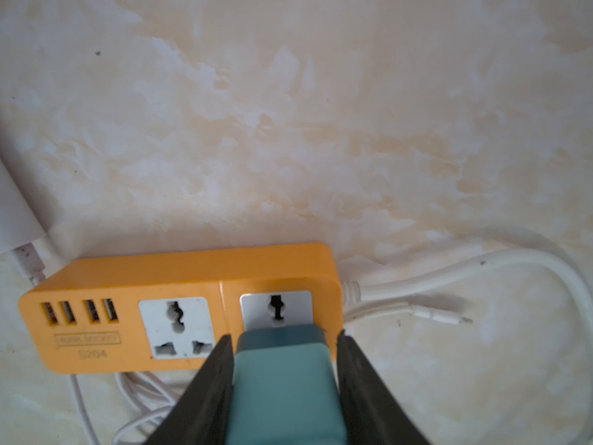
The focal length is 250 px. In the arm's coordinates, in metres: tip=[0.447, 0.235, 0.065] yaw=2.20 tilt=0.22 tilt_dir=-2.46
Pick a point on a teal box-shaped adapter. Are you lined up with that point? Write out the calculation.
Teal box-shaped adapter: pixel (284, 378)
Where the gripper would land: (287, 355)
Error right in the picture: about -0.001 m
Error up in the picture: about 0.006 m (measured parallel to the ground, though from here the point appears below the landing spot)
Picture right, in the arm's axes = (cos(yaw), sin(yaw)) = (cos(2.20), sin(2.20)) = (-0.589, 0.808)
Picture up, in the arm's axes = (-sin(yaw), cos(yaw)) = (-0.808, -0.589)
Move = error right * picture right + error up * picture up = -0.001 * (-0.589, 0.808) + 0.006 * (-0.808, -0.589) = (-0.004, -0.004) m
Target = tip + move = (0.447, 0.235) + (-0.004, -0.004) = (0.443, 0.231) m
Length of the move = sqrt((-0.004)^2 + (-0.004)^2) = 0.006 m
Lined up (within 0.02 m)? 0.006 < 0.02, so yes
